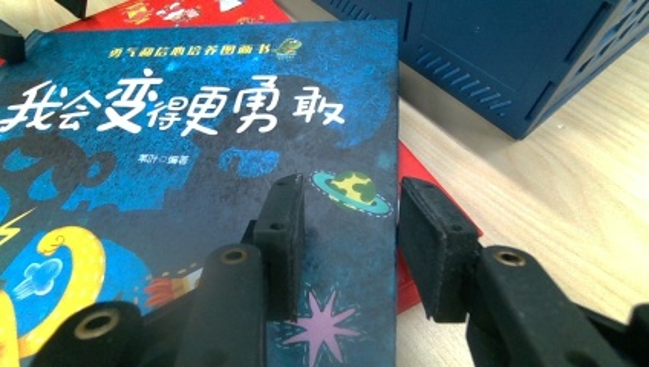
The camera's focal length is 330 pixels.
viewer distance to the surface at <464, 100> - 18.8 centimetres
the surface at <374, 103> range from camera - 12.7 centimetres
d(the surface at <374, 103>, the surface at <326, 17>) - 14.4 centimetres
lens-to-surface at <49, 329> distance - 8.8 centimetres
estimated depth of the surface at <120, 288> - 9.2 centimetres
